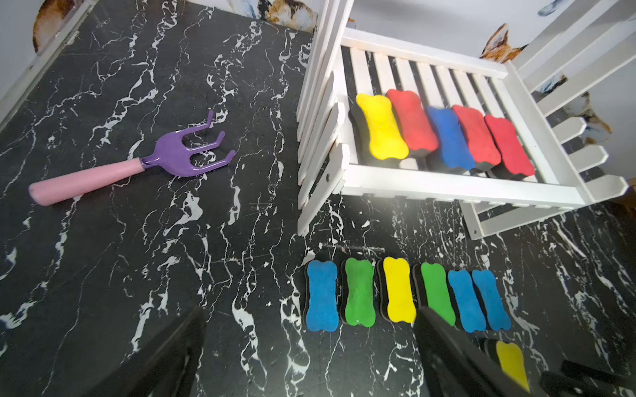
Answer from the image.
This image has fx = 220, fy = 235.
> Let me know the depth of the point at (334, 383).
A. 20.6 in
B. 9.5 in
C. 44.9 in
B
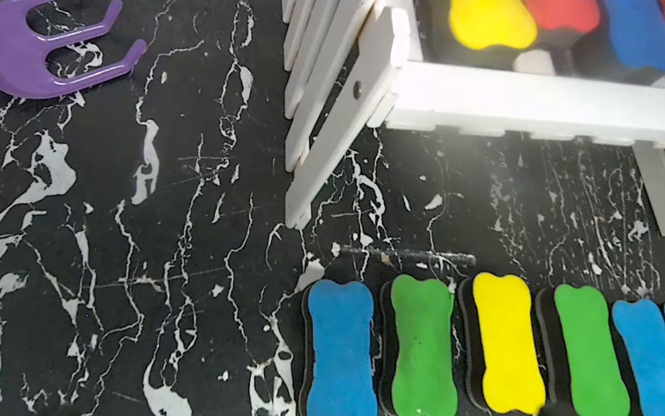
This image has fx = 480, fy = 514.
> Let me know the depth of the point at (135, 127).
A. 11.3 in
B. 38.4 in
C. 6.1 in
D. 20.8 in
A
